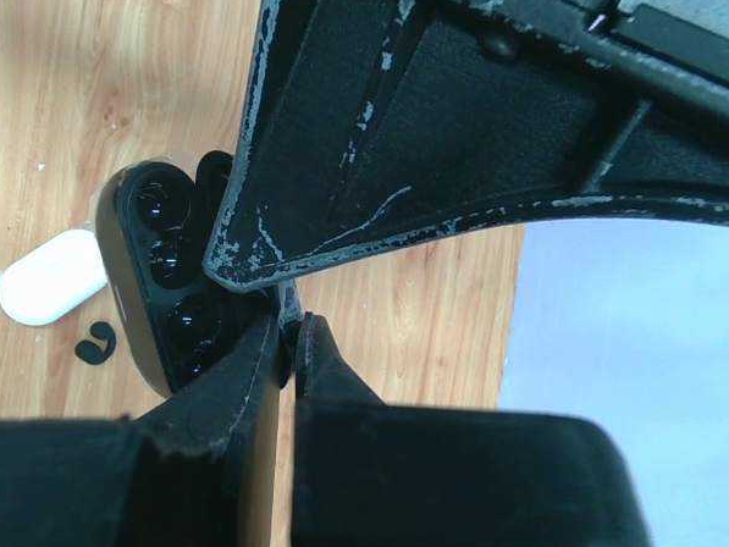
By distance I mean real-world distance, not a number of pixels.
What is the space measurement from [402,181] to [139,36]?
301mm

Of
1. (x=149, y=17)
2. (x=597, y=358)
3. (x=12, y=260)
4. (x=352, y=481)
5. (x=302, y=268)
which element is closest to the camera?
(x=352, y=481)

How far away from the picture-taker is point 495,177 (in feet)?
0.31

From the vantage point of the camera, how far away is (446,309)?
0.52 m

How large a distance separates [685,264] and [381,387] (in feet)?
0.90

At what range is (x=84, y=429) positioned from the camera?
3.2 cm

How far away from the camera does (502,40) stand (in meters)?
0.08

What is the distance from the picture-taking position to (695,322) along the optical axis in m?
0.46

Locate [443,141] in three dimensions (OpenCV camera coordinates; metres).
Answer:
(0.013, -0.023, 0.093)

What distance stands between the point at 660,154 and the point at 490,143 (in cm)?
2.5

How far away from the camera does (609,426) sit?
19.52 inches

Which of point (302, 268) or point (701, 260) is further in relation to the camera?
point (701, 260)

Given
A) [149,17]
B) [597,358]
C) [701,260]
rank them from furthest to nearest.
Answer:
[597,358]
[701,260]
[149,17]

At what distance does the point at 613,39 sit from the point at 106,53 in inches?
12.68

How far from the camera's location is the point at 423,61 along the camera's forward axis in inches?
3.46

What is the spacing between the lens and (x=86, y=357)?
308mm

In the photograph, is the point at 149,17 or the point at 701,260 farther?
the point at 701,260

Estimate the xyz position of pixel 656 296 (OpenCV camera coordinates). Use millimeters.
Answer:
(250, 19, 482)

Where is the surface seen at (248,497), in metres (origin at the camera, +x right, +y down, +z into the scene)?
(-0.017, 0.034, 0.077)

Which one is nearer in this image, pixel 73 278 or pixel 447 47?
pixel 447 47

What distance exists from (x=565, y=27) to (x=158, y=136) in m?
0.31

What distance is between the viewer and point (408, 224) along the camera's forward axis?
102 millimetres

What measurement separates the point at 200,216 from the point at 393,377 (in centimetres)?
38.1
